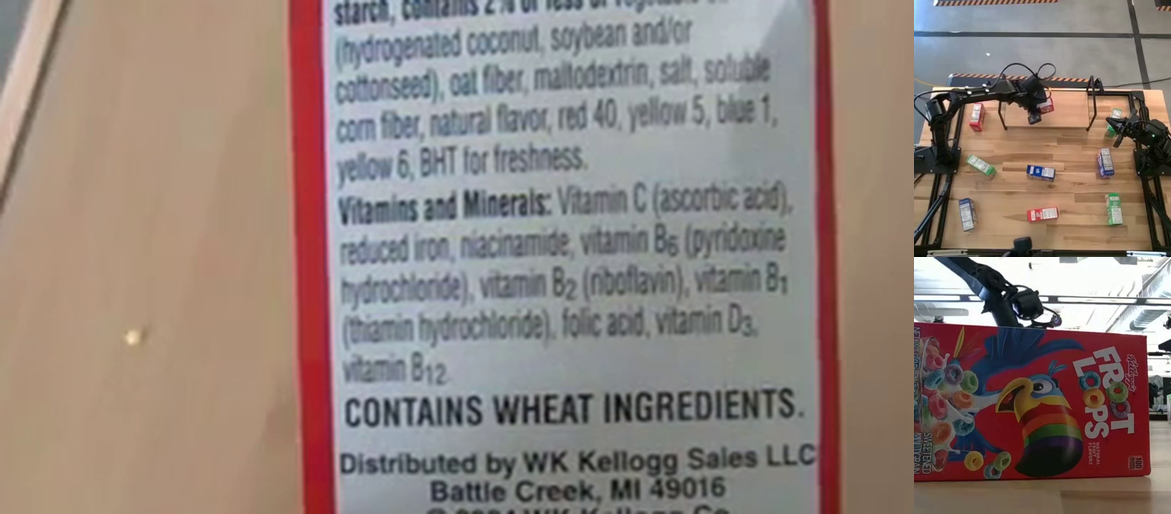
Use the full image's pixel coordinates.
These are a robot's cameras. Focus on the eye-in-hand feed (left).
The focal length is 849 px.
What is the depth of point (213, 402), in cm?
17.1
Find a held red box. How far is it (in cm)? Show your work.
Position in the image: (567, 345)
Opposite edges: (301, 377), (836, 363)
Size in the image = √((836 - 301)² + (377 - 363)²) = 535 px
Physical size ≈ 4.2 cm
Depth = focal length · physical size / size in the image = 849 · 4.2 / 535 = 6.7 cm
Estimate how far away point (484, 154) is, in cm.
6.7
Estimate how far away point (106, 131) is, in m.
0.180
